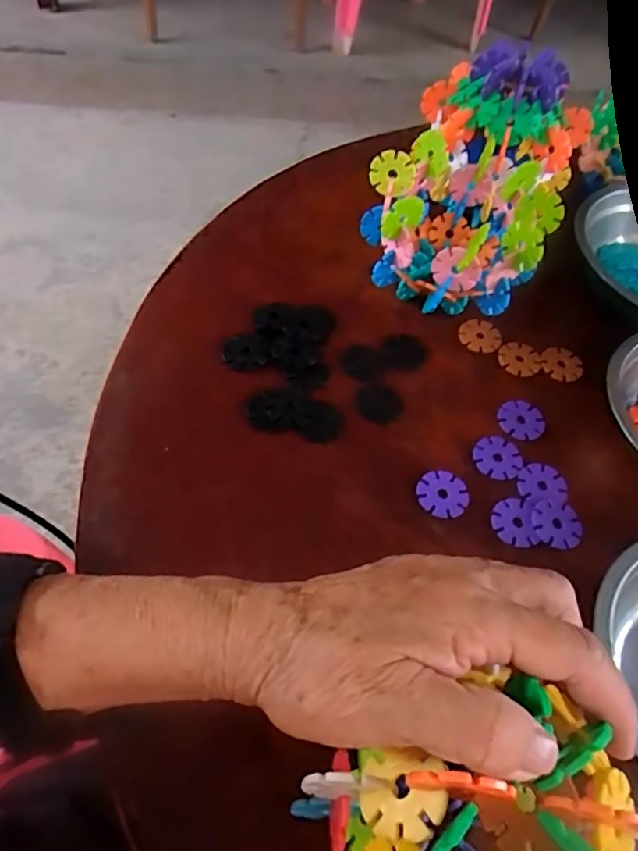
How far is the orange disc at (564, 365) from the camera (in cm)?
43.2
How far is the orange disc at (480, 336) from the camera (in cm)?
43.8
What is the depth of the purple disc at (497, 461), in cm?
37.7
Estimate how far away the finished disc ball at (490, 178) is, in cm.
43.3
